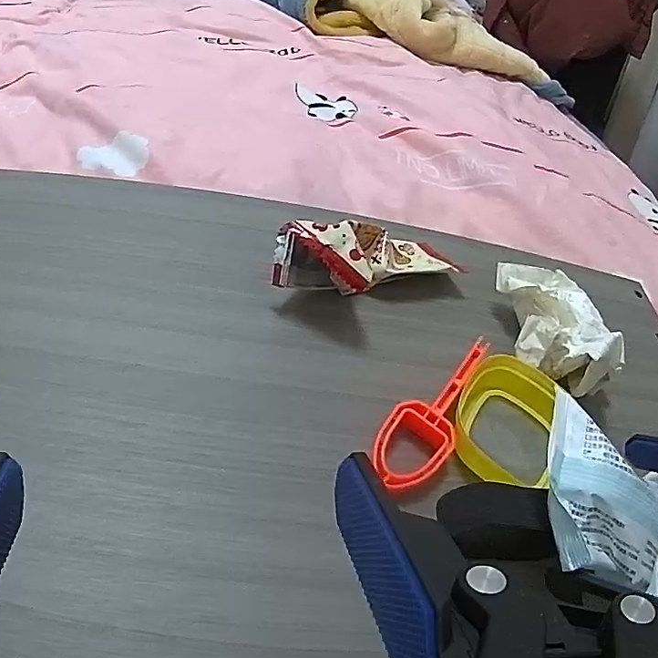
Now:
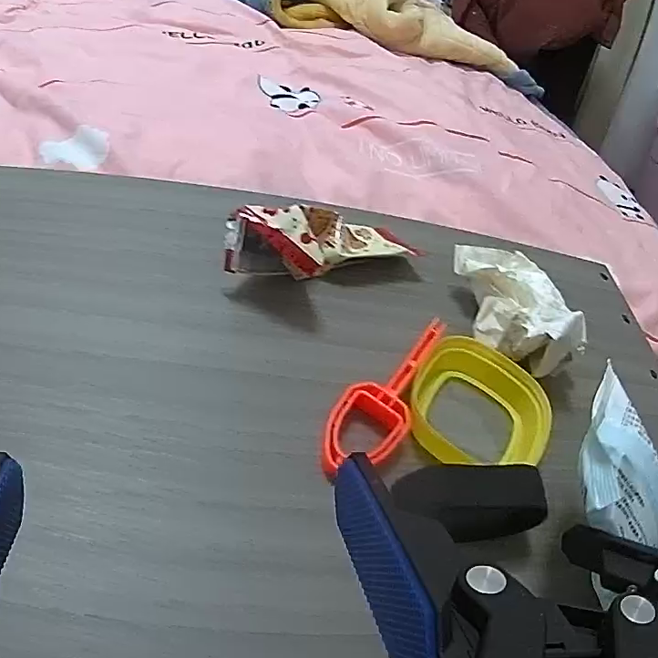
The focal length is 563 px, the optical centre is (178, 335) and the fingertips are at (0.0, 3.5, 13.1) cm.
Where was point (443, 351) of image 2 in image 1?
[486, 369]
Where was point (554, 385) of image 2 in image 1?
[592, 404]
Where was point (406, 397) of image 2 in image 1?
[452, 416]
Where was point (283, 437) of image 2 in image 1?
[324, 452]
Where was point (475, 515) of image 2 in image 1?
[514, 534]
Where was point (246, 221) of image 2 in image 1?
[296, 235]
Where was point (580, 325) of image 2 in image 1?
[618, 346]
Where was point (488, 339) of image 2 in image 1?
[530, 358]
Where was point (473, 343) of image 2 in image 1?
[515, 361]
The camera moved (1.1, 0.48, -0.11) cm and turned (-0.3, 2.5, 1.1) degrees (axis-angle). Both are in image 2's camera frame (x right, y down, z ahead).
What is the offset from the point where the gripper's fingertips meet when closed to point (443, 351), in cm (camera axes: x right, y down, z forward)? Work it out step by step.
Match in image 1: (486, 369)
Lens distortion: too large to triangulate
Estimated depth ≈ 25.3 cm
Right of the camera ≈ 12.9 cm
Down from the camera ≈ 0.8 cm
From the fingertips = (right, down, depth) - fingertips = (12.9, 0.8, 25.3) - (0.0, 3.5, 13.1) = (12.9, -2.7, 12.2) cm
Would closing now pinch that exact spot? no
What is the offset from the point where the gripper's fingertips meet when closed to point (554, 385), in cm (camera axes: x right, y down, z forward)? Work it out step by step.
Match in image 1: (592, 404)
Lens distortion: too large to triangulate
Estimated depth ≈ 26.1 cm
Right of the camera ≈ 20.9 cm
Down from the camera ≈ 2.8 cm
From the fingertips = (right, down, depth) - fingertips = (20.9, 2.8, 26.1) - (0.0, 3.5, 13.1) = (20.9, -0.7, 13.0) cm
Would closing now pinch that exact spot? no
